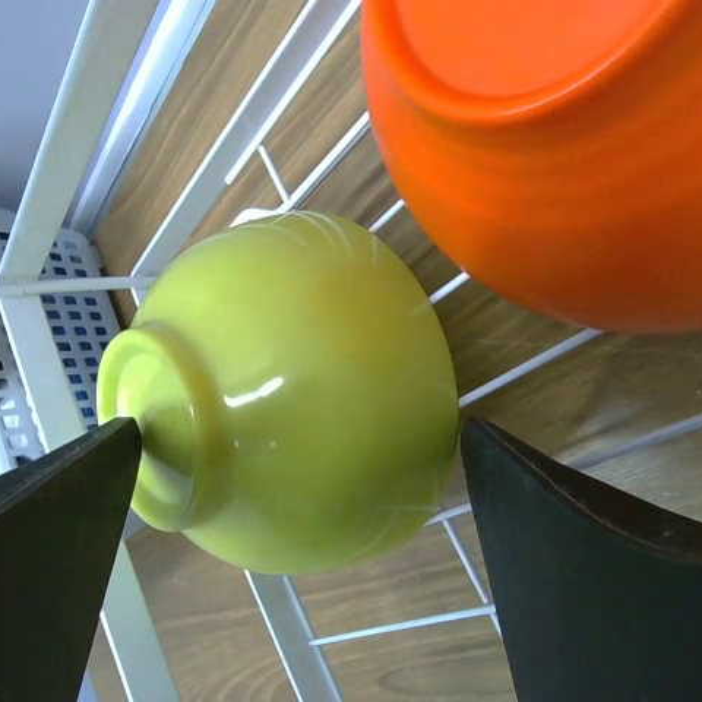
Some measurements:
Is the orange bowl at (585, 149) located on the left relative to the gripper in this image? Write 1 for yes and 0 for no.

0

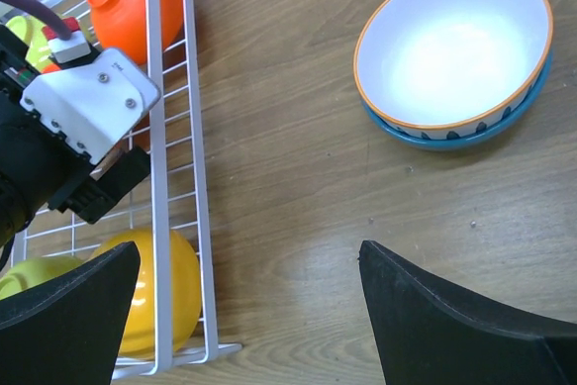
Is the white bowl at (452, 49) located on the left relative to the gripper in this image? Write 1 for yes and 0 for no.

0

